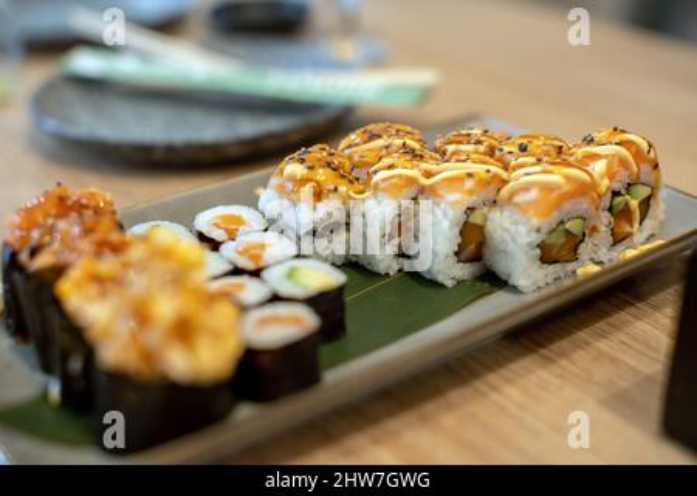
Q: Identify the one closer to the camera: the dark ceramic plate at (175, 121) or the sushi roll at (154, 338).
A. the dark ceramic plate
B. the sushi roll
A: B
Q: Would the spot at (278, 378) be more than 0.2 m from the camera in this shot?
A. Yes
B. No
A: A
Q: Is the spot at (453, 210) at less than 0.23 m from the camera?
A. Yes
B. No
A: B
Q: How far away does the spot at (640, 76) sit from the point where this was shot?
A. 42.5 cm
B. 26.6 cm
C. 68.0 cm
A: C
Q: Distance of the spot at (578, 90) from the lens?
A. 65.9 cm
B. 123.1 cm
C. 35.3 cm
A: A
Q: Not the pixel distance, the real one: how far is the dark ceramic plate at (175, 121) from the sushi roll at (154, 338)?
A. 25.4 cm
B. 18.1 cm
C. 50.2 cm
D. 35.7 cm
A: A
